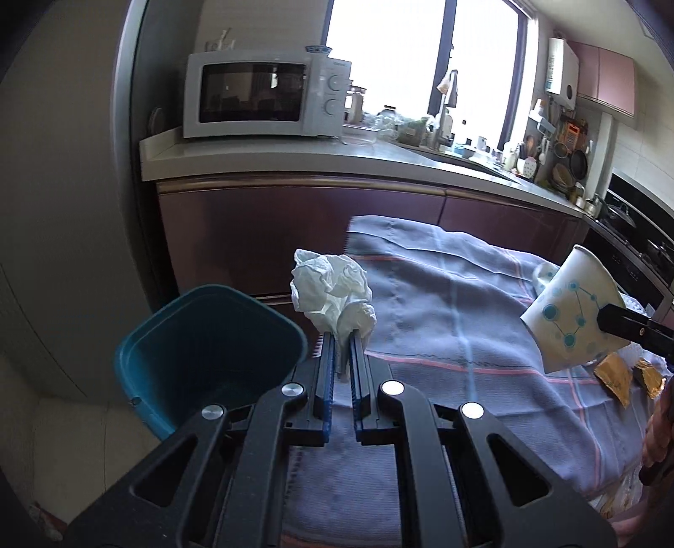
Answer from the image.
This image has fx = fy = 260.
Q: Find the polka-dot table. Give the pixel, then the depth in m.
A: I can't tell, because I don't see any polka-dot table.
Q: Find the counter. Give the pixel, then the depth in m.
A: <379, 156>, 0.586 meters
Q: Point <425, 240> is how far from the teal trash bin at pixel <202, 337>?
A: Roughly 0.374 meters in a straight line.
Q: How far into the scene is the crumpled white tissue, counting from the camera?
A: 0.131 meters, roughly.
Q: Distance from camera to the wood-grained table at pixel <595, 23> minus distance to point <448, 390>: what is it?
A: I don't see a wood-grained table.
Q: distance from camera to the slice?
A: This image doesn't seem to have a slice in it.
